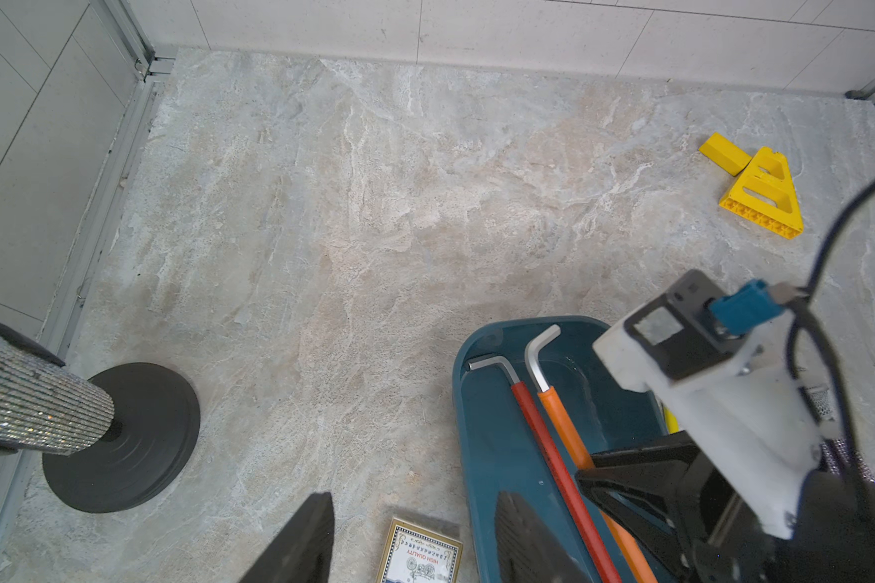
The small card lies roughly 201 mm from the fingertips.
